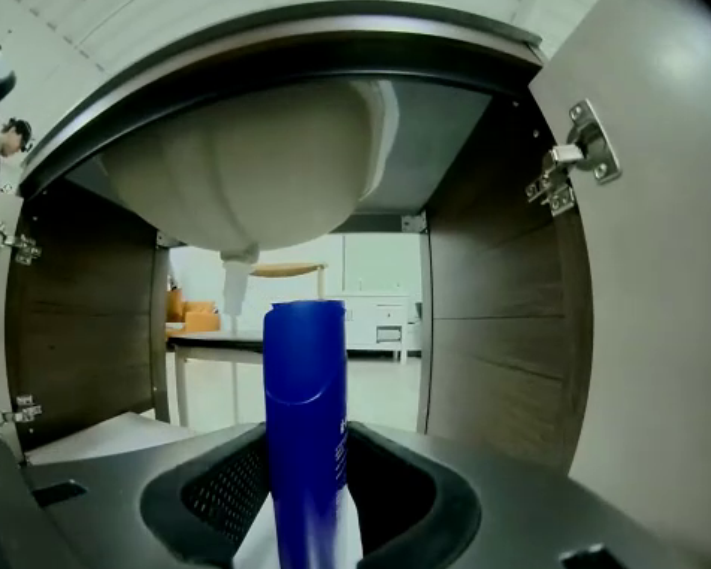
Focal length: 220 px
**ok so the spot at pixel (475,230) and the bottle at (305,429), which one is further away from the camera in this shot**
spot at pixel (475,230)

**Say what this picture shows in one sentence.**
A gripper holds a blue cylindrical container in front of an open cabinet with a sink basin overhead.

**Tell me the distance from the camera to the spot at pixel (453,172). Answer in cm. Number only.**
37

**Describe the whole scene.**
A dark gripper grasps a blue cylindrical container inside an open cabinet with dark wood-look sides and metal hinges. A rounded sink basin with a drain hangs above, and the open back reveals a bright room with white furniture. Part of a person's head is visible at the left edge.

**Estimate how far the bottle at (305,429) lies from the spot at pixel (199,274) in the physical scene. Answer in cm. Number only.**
374

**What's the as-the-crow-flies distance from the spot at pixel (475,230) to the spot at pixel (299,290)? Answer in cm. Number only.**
286

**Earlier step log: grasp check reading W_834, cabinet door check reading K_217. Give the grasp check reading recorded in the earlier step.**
The grasp check reading was W_834.

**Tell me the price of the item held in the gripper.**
I can't tell its price from the photo.

